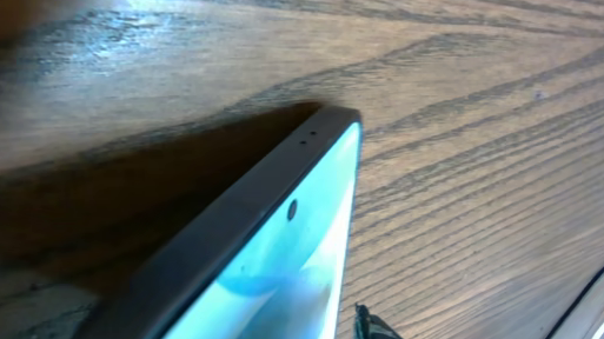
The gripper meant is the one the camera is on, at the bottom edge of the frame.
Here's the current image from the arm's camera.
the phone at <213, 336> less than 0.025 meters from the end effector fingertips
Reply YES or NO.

NO.

